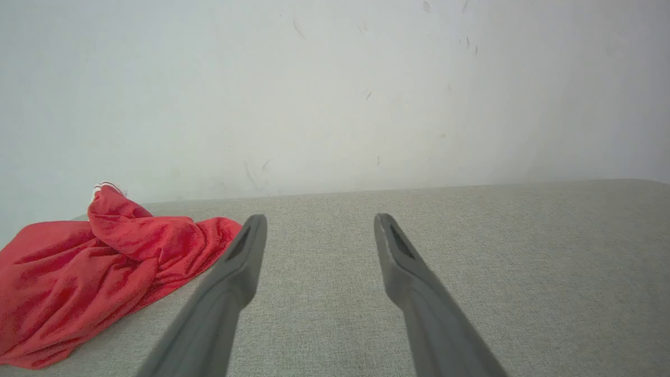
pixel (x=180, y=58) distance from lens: 439 mm
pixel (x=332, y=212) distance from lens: 386 mm
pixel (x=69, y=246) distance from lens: 250 mm
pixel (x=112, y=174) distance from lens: 539 mm
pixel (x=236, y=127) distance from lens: 511 mm
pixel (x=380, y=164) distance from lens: 577 mm
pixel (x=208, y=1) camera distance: 400 mm
